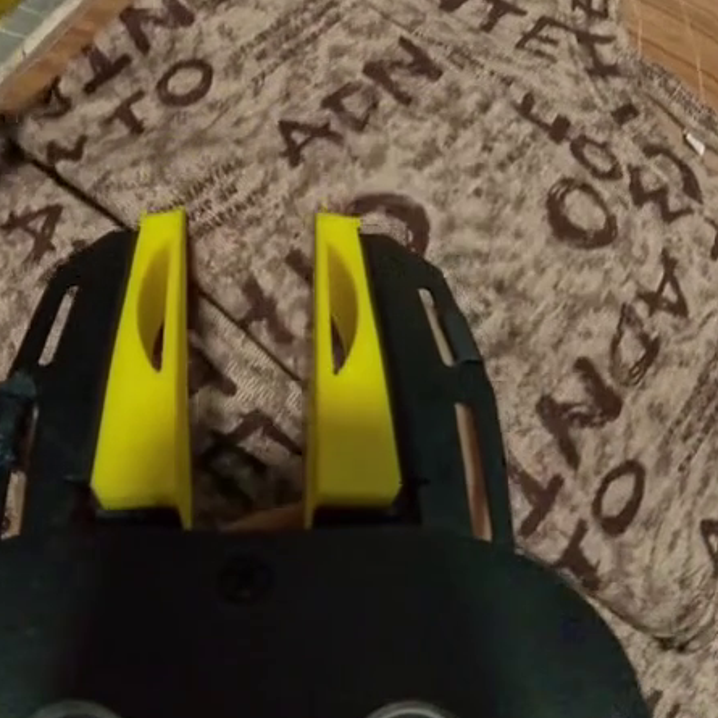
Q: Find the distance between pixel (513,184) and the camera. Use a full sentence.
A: The distance between the lens and pixel (513,184) is 20.4 cm.
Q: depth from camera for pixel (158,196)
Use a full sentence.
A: Pixel (158,196) is at a depth of 18.3 cm.
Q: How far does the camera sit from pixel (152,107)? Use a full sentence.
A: The camera is separated from pixel (152,107) by 18.5 cm.
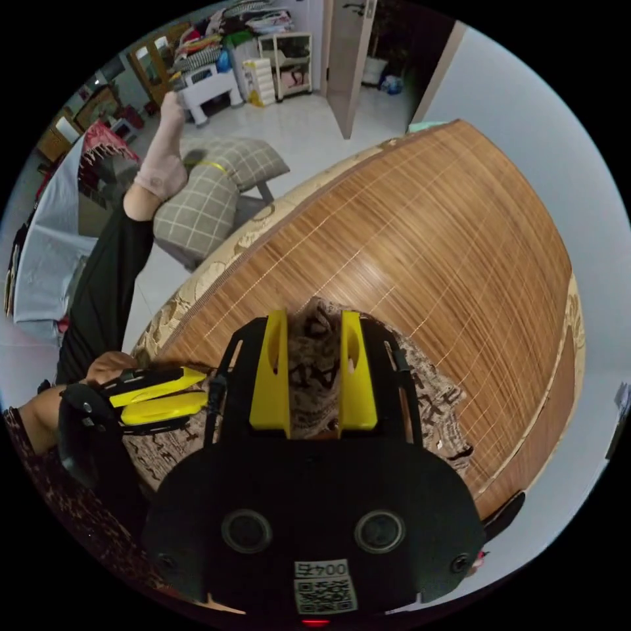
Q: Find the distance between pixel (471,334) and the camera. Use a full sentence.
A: The distance between the lens and pixel (471,334) is 24.9 cm.
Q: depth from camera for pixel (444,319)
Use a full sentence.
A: Pixel (444,319) is at a depth of 24.8 cm.
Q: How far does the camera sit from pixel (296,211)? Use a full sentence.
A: The camera is separated from pixel (296,211) by 24.9 cm.
